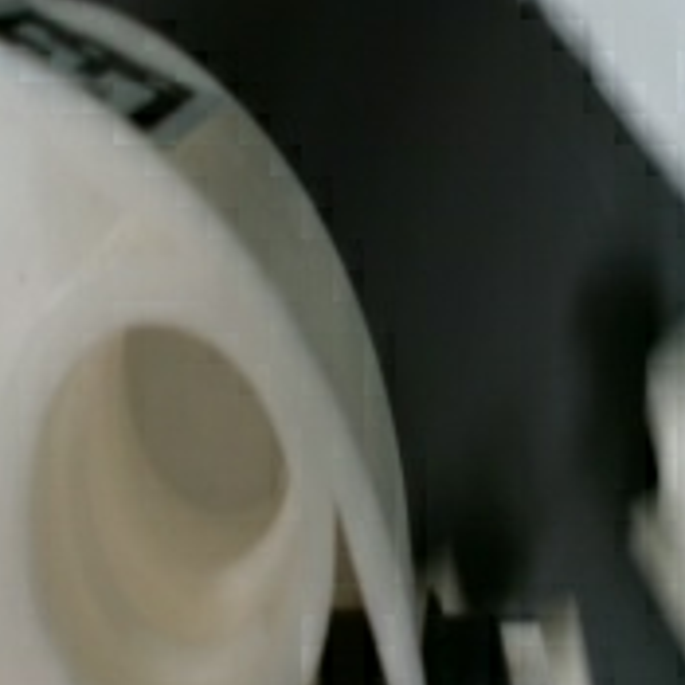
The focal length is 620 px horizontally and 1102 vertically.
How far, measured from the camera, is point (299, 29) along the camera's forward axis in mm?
135

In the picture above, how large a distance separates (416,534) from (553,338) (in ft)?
0.146

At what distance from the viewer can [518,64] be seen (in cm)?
13.6

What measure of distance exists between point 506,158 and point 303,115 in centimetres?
4.7

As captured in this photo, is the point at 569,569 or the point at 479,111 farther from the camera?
the point at 569,569

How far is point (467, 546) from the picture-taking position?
0.528 feet

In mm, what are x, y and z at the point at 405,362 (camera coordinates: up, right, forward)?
(-3, 15, 151)

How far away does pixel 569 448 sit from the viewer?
0.156 meters

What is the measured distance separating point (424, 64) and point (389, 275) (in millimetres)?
29

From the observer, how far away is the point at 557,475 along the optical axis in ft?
0.516

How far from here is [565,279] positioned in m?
0.147

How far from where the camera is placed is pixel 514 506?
0.522 feet

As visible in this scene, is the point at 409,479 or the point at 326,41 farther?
the point at 409,479

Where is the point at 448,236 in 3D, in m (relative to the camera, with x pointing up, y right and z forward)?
(0.014, 0.025, 0.145)

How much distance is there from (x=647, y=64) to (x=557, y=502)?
0.211 ft

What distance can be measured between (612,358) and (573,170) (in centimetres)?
3.0

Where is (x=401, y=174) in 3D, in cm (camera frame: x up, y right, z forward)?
(2.2, 1.4, 14.1)

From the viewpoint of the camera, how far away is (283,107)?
139mm

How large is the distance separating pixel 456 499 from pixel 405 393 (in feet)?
0.071

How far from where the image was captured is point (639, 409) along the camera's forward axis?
0.153 metres
